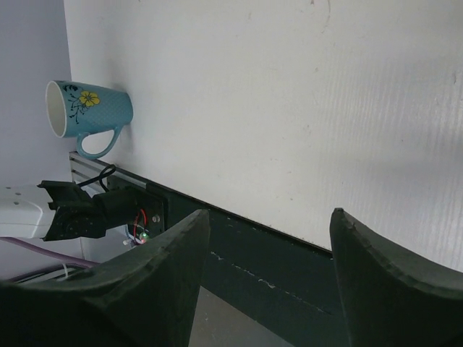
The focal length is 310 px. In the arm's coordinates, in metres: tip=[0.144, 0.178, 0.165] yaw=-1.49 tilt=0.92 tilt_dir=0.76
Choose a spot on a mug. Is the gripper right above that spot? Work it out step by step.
Mug: at (90, 108)
Going straight down, the gripper lands at: (386, 168)
Error right in the picture: about -0.410 m
Error up in the picture: about 0.052 m
Picture right, in the arm's axes = (cos(yaw), sin(yaw)) = (cos(-1.49), sin(-1.49)) = (0.081, -0.997)
Picture up, in the arm's axes = (-sin(yaw), cos(yaw)) = (0.997, 0.081)
Move = error right * picture right + error up * picture up = -0.410 * (0.081, -0.997) + 0.052 * (0.997, 0.081) = (0.019, 0.413) m
Target = tip + move = (0.144, 0.178) + (0.019, 0.413) = (0.163, 0.591) m
Length of the move = sqrt(0.019^2 + 0.413^2) = 0.413 m
Lined up (within 0.02 m)? 0.413 >= 0.02, so no
